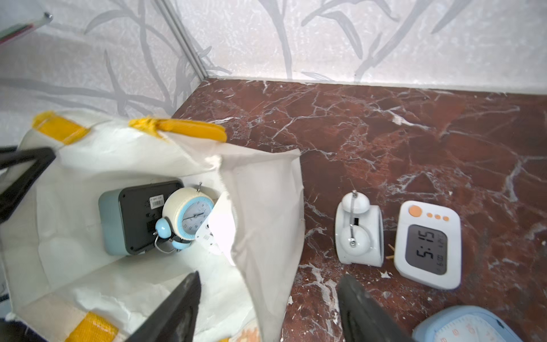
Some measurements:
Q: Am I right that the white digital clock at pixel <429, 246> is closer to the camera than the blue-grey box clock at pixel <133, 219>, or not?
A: yes
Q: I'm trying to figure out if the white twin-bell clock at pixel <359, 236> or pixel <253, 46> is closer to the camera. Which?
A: the white twin-bell clock at pixel <359, 236>
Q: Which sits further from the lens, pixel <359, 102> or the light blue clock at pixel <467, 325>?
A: pixel <359, 102>
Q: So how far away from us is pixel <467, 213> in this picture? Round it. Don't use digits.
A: twenty-nine centimetres
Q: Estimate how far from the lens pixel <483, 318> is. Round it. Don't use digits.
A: twenty-one centimetres
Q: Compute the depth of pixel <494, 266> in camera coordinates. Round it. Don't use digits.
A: twenty-five centimetres
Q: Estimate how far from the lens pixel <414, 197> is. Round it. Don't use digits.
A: thirty-two centimetres
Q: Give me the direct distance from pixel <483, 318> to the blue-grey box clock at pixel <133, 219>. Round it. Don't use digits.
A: forty-six centimetres
